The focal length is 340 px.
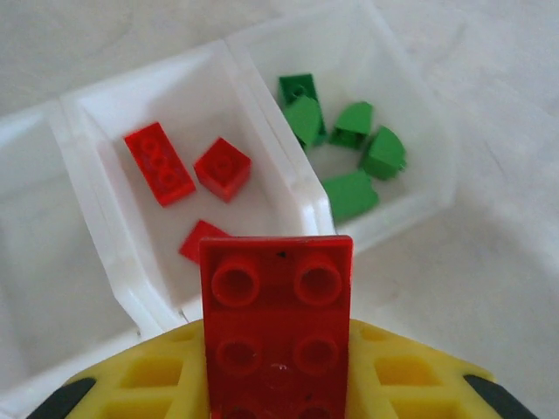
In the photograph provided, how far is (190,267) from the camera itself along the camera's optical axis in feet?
0.910

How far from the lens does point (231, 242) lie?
7.1 centimetres

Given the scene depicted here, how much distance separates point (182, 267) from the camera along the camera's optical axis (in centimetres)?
27.7

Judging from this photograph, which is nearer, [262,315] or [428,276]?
[262,315]

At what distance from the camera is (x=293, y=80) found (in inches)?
11.91

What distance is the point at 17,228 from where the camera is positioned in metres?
0.278

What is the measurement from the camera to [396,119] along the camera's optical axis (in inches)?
11.17

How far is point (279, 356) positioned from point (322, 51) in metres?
0.276

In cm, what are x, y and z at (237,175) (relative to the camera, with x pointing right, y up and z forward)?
(-2.8, 2.7, 26.2)

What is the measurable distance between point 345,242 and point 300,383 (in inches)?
1.33

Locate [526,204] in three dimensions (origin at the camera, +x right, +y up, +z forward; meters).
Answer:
(0.236, 0.006, 0.318)

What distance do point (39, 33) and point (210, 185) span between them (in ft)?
0.780

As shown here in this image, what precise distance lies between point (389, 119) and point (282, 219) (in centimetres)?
12.7

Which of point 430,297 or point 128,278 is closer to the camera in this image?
point 128,278

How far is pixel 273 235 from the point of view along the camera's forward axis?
0.951 feet

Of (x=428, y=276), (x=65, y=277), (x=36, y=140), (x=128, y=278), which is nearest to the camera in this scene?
(x=128, y=278)

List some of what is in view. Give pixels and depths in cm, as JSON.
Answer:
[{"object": "containers", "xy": [263, 114], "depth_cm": 23.5}, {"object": "red brick", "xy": [277, 324], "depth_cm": 7.3}]

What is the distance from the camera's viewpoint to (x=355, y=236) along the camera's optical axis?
25.4 cm
